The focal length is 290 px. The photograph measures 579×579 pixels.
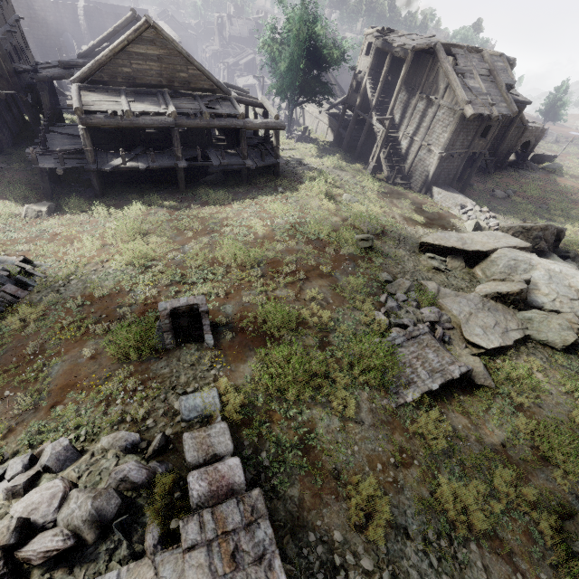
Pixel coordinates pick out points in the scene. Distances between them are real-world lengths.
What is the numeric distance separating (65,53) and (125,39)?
38.0 m

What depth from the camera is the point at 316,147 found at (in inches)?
1136

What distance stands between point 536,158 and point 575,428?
4885 centimetres

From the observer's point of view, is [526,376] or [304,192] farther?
[304,192]

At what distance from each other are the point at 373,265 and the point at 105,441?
1193 cm

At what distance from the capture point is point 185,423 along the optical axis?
20.7 ft

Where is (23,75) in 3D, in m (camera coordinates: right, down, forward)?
(-18.23, -14.69, 19.88)

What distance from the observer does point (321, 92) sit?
92.8 ft

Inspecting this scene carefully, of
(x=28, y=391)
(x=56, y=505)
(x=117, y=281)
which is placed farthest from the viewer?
(x=117, y=281)

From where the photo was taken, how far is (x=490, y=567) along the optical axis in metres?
5.81

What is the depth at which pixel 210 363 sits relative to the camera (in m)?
7.94

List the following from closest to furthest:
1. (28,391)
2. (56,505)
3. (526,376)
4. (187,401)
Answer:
(56,505), (187,401), (28,391), (526,376)

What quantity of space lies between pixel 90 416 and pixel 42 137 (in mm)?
17338

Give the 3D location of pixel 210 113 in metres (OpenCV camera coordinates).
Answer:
(-4.70, -10.46, 17.20)

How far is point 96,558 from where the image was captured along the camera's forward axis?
14.2 feet

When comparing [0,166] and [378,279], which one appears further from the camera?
[0,166]

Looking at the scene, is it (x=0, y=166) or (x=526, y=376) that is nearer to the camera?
(x=526, y=376)

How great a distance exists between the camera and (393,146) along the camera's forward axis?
1026 inches

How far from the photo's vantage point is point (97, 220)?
1511 cm

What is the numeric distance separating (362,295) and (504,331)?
18.6 feet

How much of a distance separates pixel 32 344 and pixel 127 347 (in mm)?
3050

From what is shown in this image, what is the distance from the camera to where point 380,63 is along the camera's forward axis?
1088 inches

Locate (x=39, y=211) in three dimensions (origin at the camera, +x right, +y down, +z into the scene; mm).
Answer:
(-12455, -3896, 14414)
